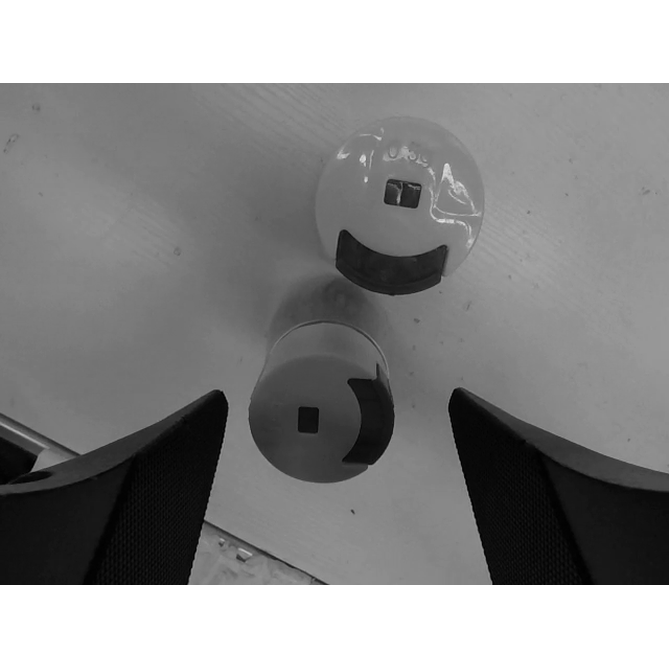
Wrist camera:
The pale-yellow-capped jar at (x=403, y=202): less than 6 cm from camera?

No

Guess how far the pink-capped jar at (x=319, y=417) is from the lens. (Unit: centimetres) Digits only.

12.8

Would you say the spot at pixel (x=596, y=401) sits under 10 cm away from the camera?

No

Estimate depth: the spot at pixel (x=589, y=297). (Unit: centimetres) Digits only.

22.1

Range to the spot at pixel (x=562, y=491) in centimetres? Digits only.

7.5

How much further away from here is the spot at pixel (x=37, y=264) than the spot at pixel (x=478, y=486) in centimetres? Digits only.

9.6

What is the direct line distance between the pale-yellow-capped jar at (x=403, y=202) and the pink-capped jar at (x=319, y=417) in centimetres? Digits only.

6.7

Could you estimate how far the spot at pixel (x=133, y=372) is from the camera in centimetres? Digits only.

23.7

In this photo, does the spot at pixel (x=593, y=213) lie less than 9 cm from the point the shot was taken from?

No

